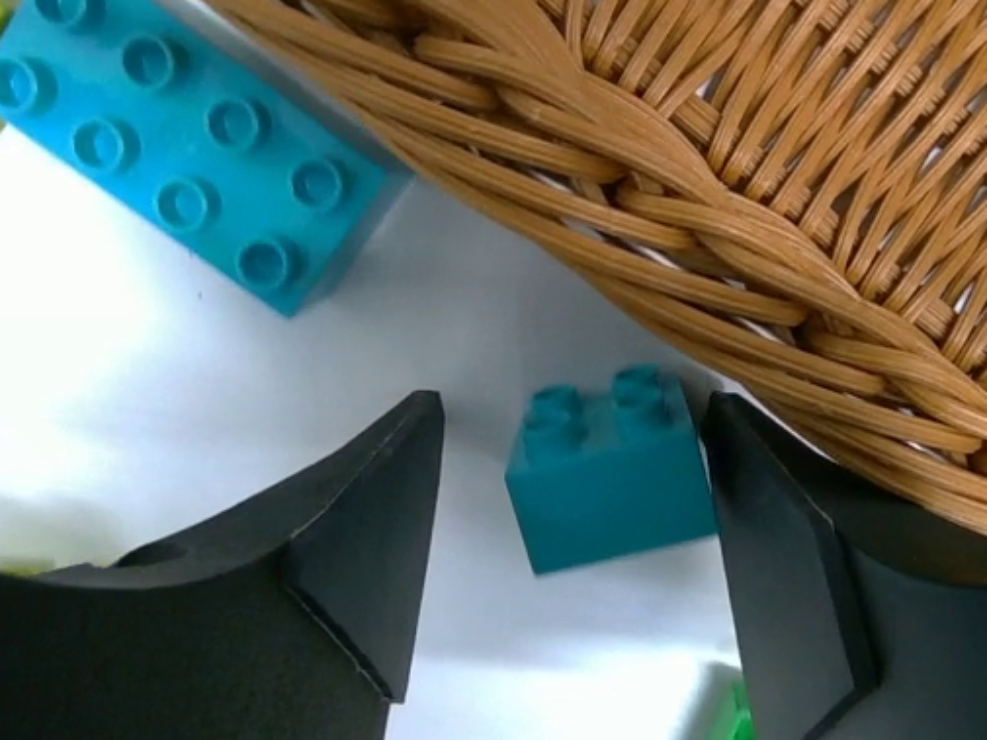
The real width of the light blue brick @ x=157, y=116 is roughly 3.0 cm.
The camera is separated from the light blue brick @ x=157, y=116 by 12.5 cm.
